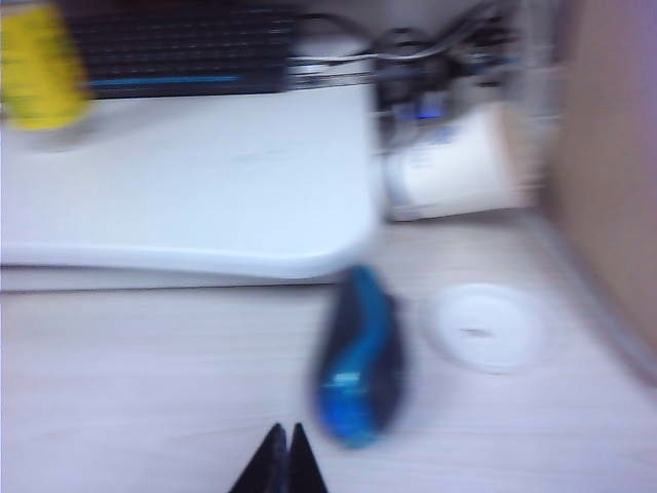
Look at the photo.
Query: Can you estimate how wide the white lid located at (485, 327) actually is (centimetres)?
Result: 6.7
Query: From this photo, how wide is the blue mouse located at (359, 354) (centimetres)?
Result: 4.0
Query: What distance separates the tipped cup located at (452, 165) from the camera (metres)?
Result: 0.313
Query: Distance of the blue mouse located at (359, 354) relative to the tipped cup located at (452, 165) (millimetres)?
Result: 160
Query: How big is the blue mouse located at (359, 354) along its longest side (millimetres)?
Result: 79
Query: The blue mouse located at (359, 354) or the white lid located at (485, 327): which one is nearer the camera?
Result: blue mouse
